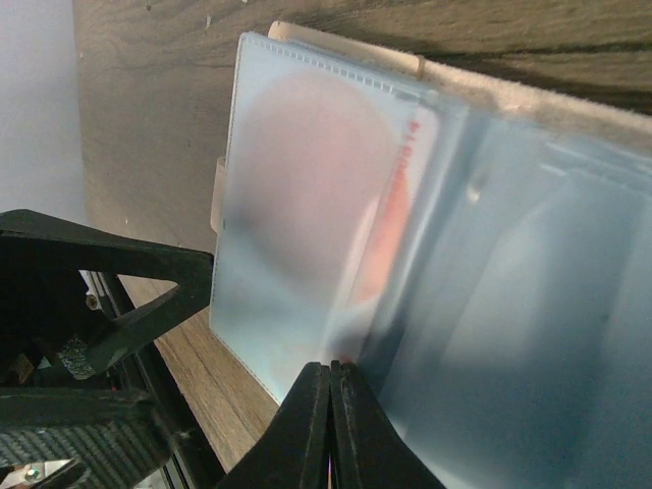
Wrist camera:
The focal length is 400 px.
Which one's nearer, the surface at 590,158 or the surface at 134,290? -> The surface at 590,158.
Along the viewing direction, how far away is the surface at 276,96, in millimetres? A rough figure will do. -> ~91mm.
Estimate the camera's range to the surface at 165,54. I need it in millimetres. A rough figure will do. -> ~203mm.
distance from camera to the surface at 173,240, in millimetres? A rough figure will do. -> ~220mm.
How far into the scene is the surface at 214,234, counting from the camera, in millimetres? A rough figure will do. -> ~170mm.
Depth reading at the surface at 125,372, in millimetres? A rough figure will do. -> ~327mm.
Based on this photo, what's the distance between the surface at 276,96 and the surface at 590,158, in millimetres? A rough figure will do. -> ~65mm.
Please determine how far apart the surface at 214,234 and the surface at 125,372 are. I need it in millimetres. A rough figure will do. -> ~225mm.
